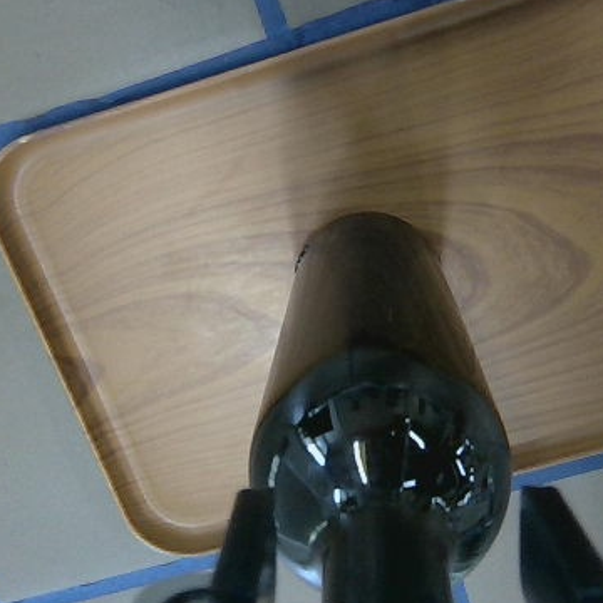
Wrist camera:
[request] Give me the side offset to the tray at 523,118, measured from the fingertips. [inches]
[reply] 3 inches right
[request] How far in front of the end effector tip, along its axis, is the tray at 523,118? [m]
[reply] About 0.18 metres
